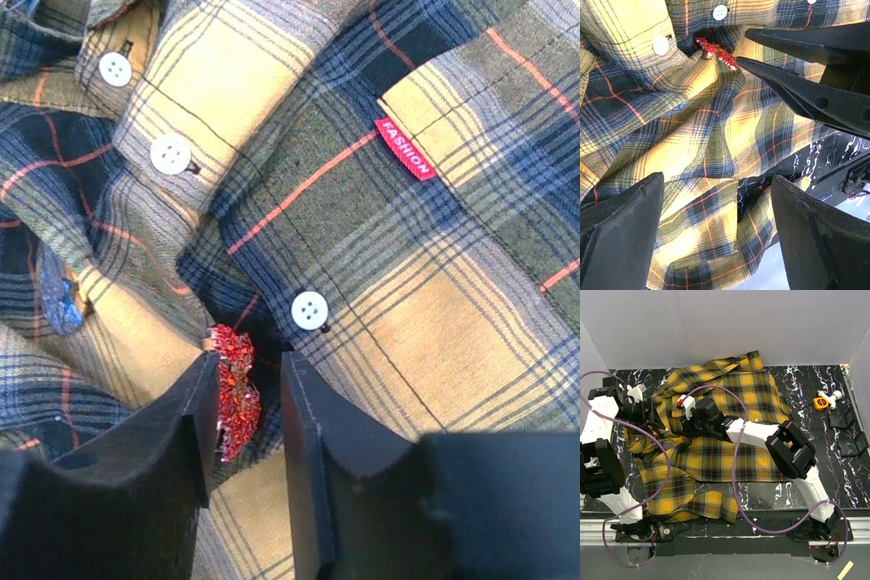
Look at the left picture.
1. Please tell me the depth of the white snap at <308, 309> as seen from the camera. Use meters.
Estimated at 0.167m.
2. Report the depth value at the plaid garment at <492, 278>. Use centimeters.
It's 15.1cm away.
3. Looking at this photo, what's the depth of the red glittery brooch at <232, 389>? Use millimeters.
Estimated at 176mm.
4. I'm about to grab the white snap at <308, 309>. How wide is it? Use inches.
Around 0.5in, I'd say.
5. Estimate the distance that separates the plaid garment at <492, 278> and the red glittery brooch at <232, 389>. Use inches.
Straight line: 3.5in.
